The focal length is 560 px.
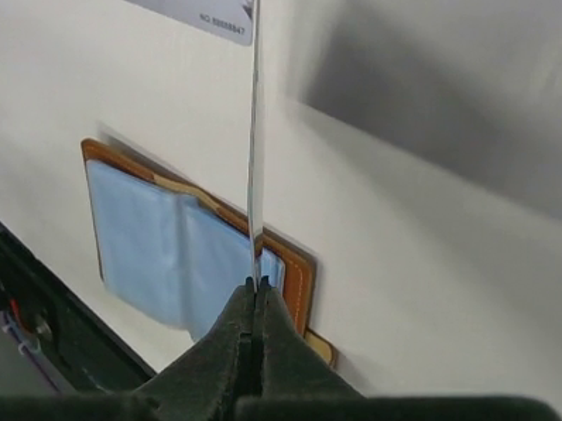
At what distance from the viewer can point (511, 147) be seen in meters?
0.16

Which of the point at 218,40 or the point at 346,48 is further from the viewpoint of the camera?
the point at 218,40

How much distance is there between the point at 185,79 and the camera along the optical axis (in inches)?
9.66

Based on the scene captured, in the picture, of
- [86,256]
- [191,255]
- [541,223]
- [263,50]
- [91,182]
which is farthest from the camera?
[86,256]

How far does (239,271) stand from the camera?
257 mm

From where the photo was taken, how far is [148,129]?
0.28 metres

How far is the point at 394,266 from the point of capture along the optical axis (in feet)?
0.67

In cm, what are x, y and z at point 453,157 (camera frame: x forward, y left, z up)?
(17.1, -5.3, 1.6)

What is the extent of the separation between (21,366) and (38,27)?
53.1 centimetres

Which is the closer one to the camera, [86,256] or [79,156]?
[79,156]

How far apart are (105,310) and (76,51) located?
0.20 m

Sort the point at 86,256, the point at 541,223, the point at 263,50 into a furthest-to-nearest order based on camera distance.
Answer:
the point at 86,256 > the point at 263,50 > the point at 541,223

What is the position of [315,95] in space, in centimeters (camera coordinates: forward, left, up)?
(19.9, -1.2, 4.1)

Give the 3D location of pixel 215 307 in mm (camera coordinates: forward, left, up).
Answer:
(284, 34, -50)

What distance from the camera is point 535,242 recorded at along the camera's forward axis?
0.16 metres

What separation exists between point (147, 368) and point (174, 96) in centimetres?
24.3

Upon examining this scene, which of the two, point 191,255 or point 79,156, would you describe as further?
point 79,156

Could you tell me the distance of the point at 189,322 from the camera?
1.028ft

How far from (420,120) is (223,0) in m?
0.09

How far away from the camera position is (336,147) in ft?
0.66

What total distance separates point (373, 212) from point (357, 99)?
0.04m

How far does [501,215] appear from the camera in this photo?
16.8cm

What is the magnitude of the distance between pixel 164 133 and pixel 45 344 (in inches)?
15.14
